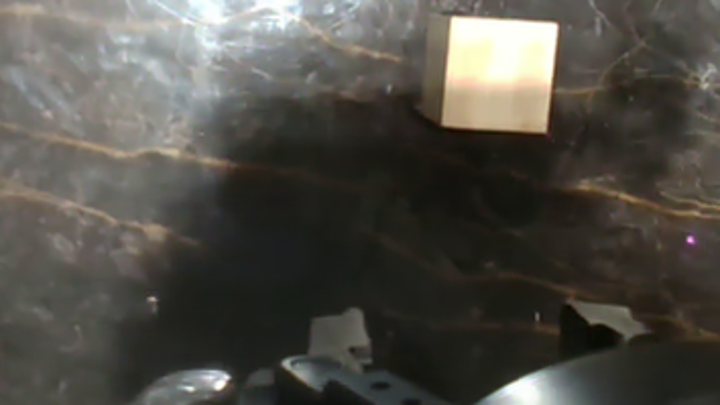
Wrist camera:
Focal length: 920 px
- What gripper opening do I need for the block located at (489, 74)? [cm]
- about 3.6 cm
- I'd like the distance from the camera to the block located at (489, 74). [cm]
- about 24.7 cm
